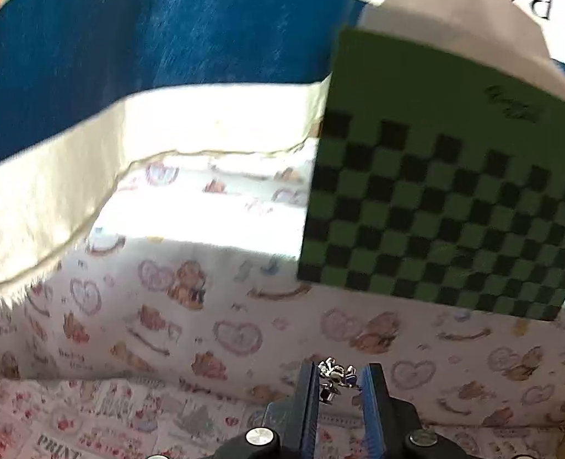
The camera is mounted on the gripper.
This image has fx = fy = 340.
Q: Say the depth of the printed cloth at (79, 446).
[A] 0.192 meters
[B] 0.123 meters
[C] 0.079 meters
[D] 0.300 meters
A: A
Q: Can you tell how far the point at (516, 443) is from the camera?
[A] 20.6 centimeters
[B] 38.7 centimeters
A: A
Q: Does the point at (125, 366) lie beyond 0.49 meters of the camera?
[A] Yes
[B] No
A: B
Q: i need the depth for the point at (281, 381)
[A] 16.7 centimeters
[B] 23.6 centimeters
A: B
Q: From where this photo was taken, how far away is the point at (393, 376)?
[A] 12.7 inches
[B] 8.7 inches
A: B
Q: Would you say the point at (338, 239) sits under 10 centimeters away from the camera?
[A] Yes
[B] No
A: B
